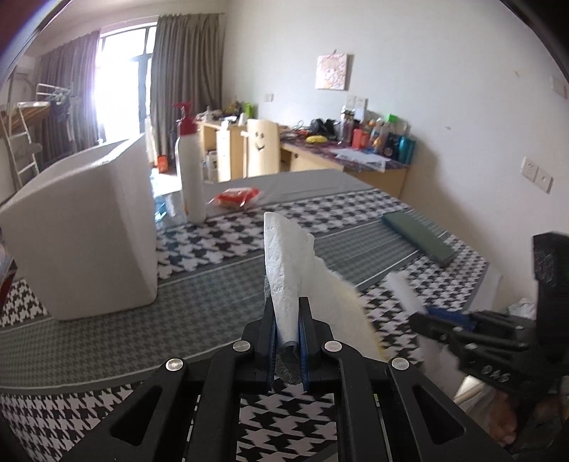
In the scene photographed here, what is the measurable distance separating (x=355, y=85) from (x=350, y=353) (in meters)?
1.554

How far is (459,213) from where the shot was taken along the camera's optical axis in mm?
848

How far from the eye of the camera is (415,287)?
0.262 meters

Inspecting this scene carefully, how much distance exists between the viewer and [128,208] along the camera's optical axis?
153mm

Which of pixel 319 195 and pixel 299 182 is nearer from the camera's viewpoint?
pixel 319 195

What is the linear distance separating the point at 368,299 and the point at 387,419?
0.201m

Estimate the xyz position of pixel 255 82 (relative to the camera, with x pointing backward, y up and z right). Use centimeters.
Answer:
(-198.5, 191.0, -35.2)

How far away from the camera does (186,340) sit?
0.181 metres

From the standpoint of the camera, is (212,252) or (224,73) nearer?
(212,252)

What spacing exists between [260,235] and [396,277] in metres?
0.206

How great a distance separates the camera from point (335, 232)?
0.353 metres

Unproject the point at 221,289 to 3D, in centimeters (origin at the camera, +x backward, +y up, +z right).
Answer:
(-23.9, -4.8, -7.4)

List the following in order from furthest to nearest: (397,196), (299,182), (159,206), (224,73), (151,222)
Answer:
(224,73) > (397,196) > (299,182) > (159,206) > (151,222)

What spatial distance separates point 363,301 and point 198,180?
28.7 centimetres

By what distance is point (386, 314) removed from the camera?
224 mm

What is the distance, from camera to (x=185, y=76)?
237.1 cm

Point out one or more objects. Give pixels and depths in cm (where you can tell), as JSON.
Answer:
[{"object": "red packet", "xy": [237, 197], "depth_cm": 38.1}, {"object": "large white foam block", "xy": [85, 231]}, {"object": "white pump bottle", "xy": [190, 174], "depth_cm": 29.4}, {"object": "cloth", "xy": [285, 263], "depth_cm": 13.6}]

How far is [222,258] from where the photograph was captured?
282 millimetres
